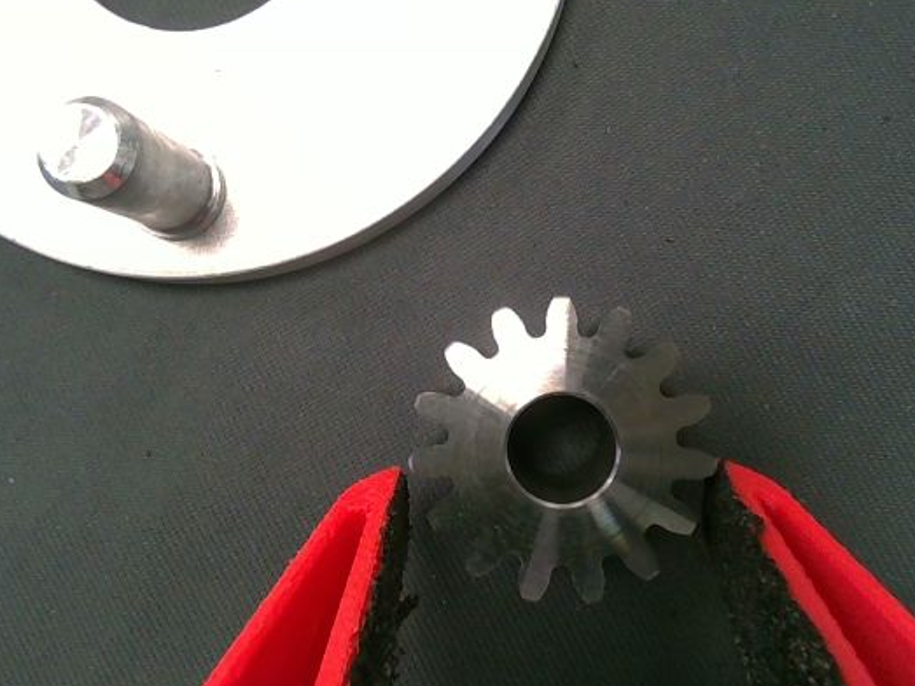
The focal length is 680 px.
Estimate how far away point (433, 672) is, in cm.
11.1
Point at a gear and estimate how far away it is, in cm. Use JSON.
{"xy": [564, 457], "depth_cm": 10.8}
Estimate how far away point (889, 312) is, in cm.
11.3
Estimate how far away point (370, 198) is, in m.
0.11
